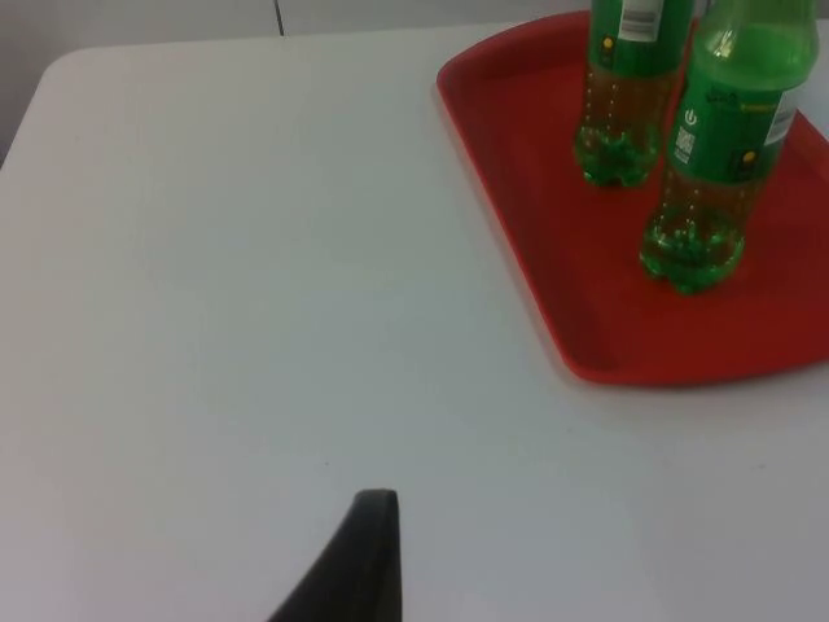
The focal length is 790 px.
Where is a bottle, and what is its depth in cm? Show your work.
Position in the image: (755, 46)
Edge pixels: (675, 118), (777, 157)
Size in pixels = sqrt((777 - 675)^2 + (157 - 118)^2) = 109 px
Real size: about 5.9 cm
Depth = focal length * real size / size in pixels = 790 * 5.9 / 109 = 42.8 cm
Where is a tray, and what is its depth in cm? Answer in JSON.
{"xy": [619, 324], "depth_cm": 50.3}
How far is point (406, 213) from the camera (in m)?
0.578
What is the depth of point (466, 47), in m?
0.718
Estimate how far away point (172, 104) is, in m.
0.676
